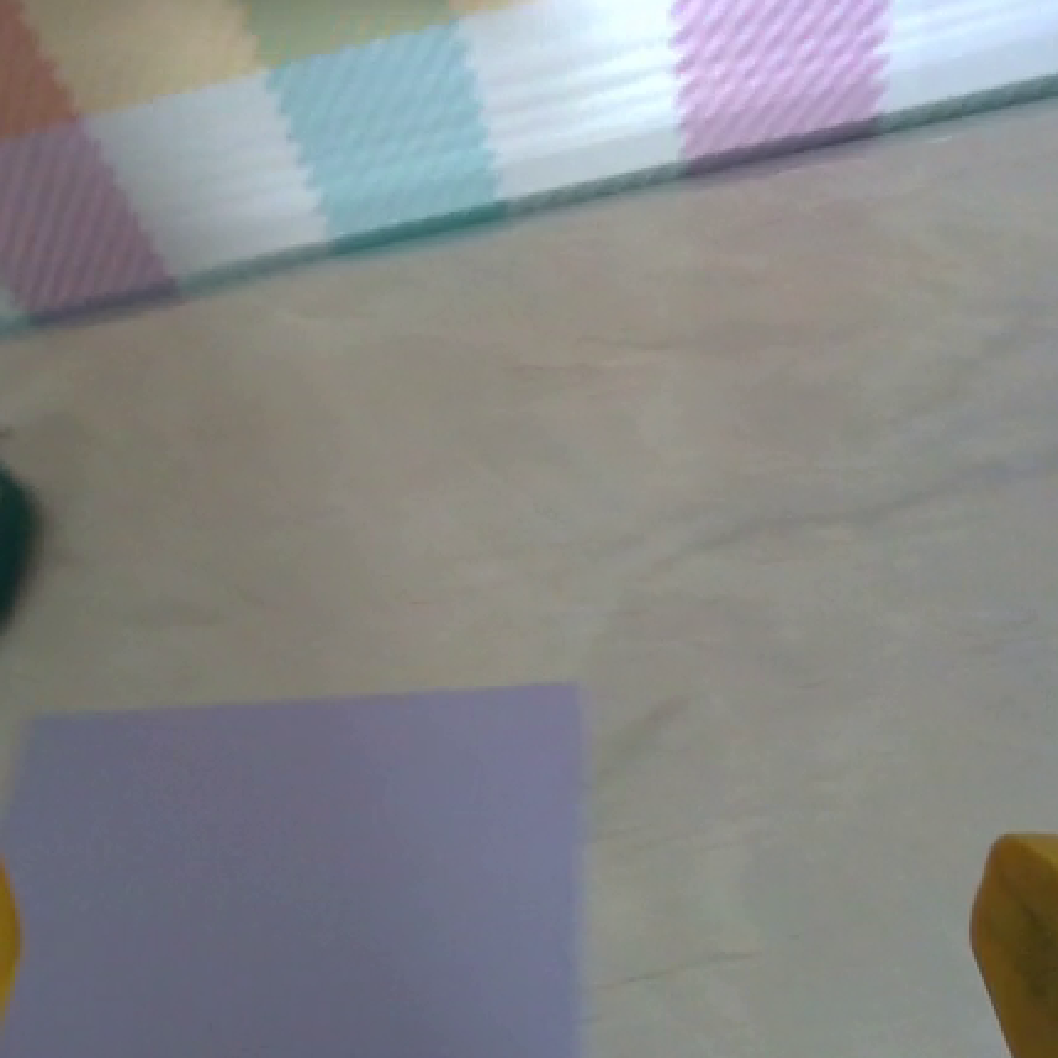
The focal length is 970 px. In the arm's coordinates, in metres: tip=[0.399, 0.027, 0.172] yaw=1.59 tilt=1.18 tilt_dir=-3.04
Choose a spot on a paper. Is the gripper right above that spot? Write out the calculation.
Paper: at (292, 898)
Spot straight below the gripper: below the image
Gap right in the image ≈ -0.085 m
Gap up in the image ≈ 0.063 m
Image right, in the arm's axes = (cos(yaw), sin(yaw)) = (cos(1.59), sin(1.59)) = (-0.019, 1.000)
Image up, in the arm's axes = (-sin(yaw), cos(yaw)) = (-1.000, -0.019)
Move = gap right * image right + gap up * image up = -0.085 * (-0.019, 1.000) + 0.063 * (-1.000, -0.019) = (-0.061, -0.086) m
Target = tip + move = (0.399, 0.027) + (-0.061, -0.086) = (0.338, -0.059) m
Length of the move = sqrt((-0.061)^2 + (-0.086)^2) = 0.105 m
Lined up (within 0.02 m)? 0.105 >= 0.02, so no
